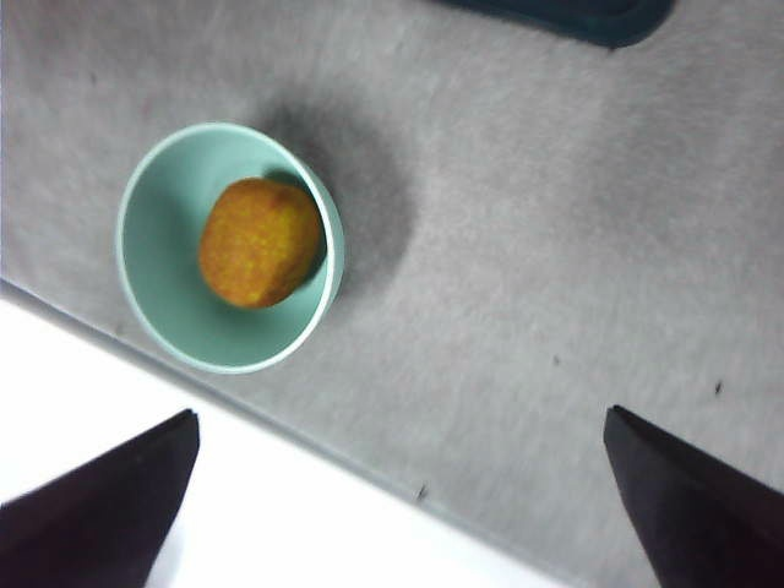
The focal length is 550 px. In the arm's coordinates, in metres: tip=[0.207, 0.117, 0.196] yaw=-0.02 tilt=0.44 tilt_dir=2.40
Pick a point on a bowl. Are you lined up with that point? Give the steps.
Bowl: at (173, 190)
Spot straight below the gripper: (512, 324)
Gap right in the image ≈ -0.174 m
Gap up in the image ≈ 0.067 m
Image right, in the arm's axes = (cos(yaw), sin(yaw)) = (cos(-0.02), sin(-0.02)) = (1.000, -0.020)
Image up, in the arm's axes = (-sin(yaw), cos(yaw)) = (0.020, 1.000)
Move = gap right × image right + gap up × image up = -0.174 × (1.000, -0.020) + 0.067 × (0.020, 1.000) = (-0.173, 0.070) m
Goal = tip + move = (0.207, 0.117) + (-0.173, 0.070) = (0.034, 0.187) m
Length of the move = √((-0.173)² + 0.070²) = 0.187 m
Lined up (within 0.02 m)? 0.187 ≥ 0.02, so no
